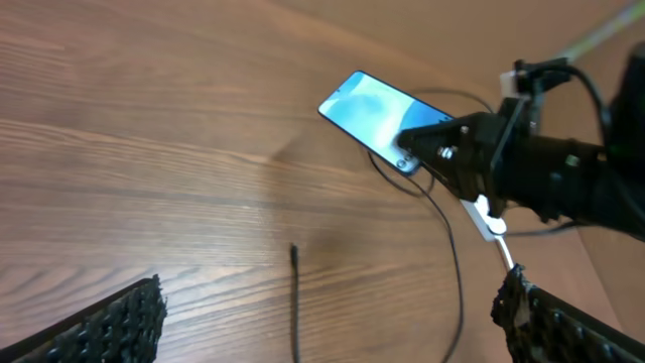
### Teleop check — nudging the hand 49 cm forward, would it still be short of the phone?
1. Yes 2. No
2. No

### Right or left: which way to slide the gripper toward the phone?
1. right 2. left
1. right

